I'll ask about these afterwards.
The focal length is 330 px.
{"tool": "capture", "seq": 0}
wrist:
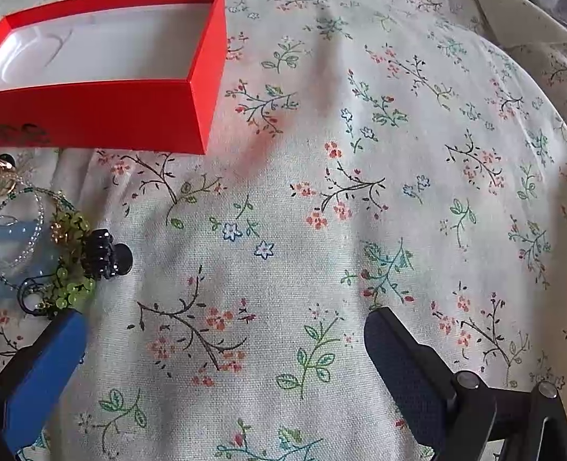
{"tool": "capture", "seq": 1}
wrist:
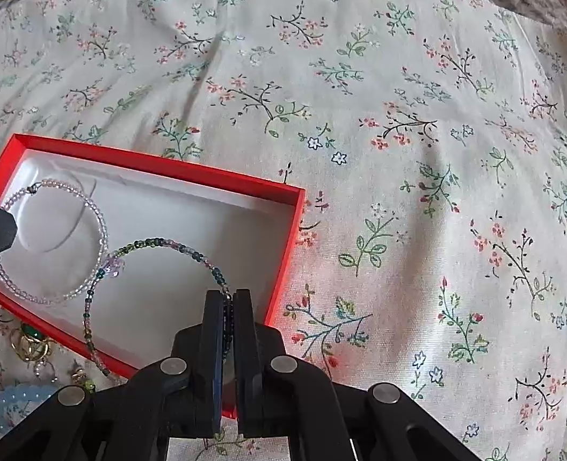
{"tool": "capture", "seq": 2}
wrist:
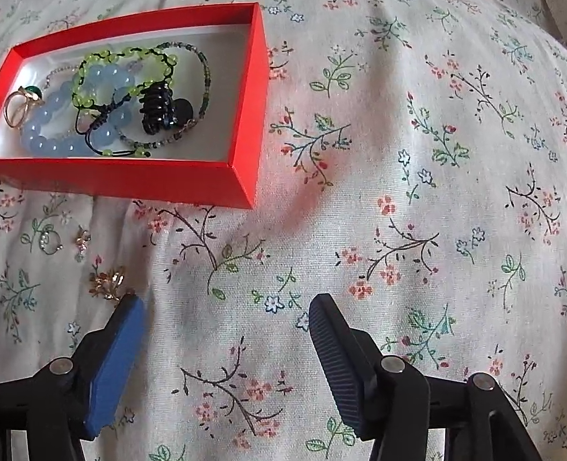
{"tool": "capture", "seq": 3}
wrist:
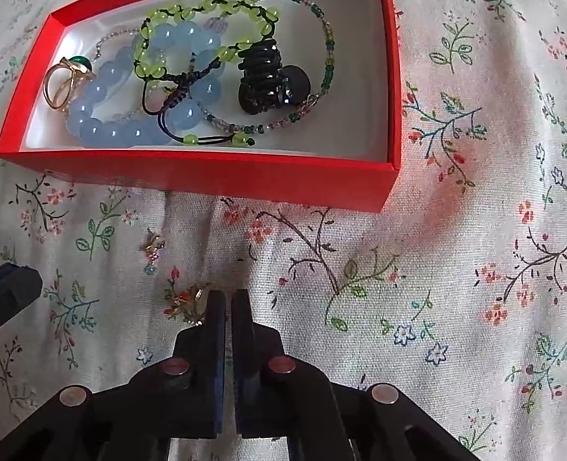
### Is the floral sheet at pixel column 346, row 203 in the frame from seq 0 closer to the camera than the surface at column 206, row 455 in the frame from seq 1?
no

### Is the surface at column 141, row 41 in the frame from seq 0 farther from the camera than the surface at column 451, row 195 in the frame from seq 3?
yes

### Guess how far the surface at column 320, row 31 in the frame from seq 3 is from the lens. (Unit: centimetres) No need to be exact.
10 centimetres

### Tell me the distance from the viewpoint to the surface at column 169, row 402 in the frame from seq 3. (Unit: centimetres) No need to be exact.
7 centimetres

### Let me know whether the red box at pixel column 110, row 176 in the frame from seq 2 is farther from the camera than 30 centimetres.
no

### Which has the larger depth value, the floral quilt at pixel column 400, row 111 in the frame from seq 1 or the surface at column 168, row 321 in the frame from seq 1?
the floral quilt at pixel column 400, row 111 in the frame from seq 1

